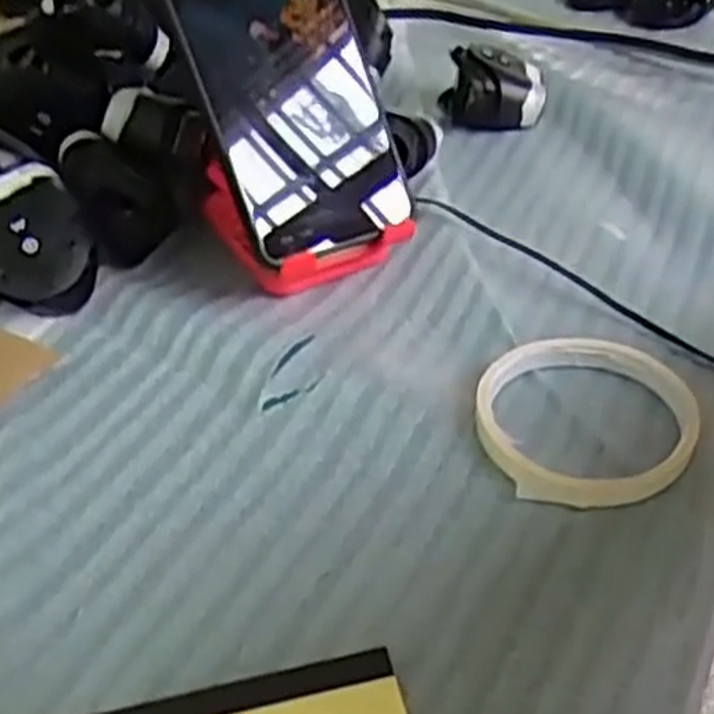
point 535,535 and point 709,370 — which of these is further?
point 709,370

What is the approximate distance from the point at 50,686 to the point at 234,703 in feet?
0.20

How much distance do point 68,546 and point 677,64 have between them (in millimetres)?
489

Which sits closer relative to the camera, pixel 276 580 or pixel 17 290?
pixel 276 580

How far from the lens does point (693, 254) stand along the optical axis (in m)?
0.45

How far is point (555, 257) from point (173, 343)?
0.18 m

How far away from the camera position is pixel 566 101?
0.57 m

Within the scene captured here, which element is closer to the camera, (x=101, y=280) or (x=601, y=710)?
(x=601, y=710)

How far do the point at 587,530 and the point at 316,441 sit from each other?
110 millimetres

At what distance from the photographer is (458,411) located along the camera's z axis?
371 mm

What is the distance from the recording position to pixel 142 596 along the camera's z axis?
0.32 metres

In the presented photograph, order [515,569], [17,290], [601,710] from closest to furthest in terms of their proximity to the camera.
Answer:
[601,710], [515,569], [17,290]

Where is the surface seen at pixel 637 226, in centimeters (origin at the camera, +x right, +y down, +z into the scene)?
(14.3, -6.6, 47.5)

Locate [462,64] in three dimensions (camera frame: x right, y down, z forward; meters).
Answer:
(0.062, -0.166, 0.556)

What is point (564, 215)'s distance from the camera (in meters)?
0.48

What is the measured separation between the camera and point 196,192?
48.0 cm

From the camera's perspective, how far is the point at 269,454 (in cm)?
36.5

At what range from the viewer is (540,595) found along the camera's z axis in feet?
1.00

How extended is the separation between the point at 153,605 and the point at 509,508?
0.427 ft

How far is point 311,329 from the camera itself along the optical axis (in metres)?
0.42

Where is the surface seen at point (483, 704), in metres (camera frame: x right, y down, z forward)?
(0.039, 0.107, 0.275)

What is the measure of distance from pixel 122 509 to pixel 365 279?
16.4cm

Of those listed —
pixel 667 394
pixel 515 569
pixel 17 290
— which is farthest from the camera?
pixel 17 290
